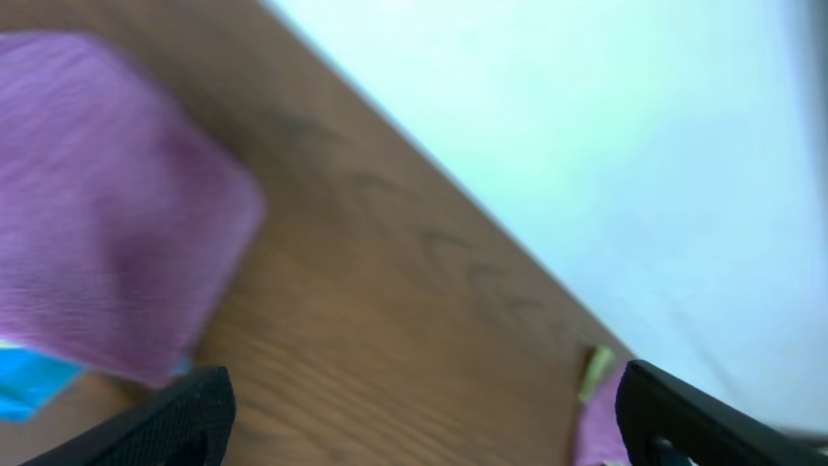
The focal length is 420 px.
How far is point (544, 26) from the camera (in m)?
0.408
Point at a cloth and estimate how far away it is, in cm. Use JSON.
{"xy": [35, 374], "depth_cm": 21.4}
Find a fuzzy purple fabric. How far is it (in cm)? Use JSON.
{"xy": [133, 206], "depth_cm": 20.9}
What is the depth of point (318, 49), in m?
0.432
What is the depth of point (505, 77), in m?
0.456
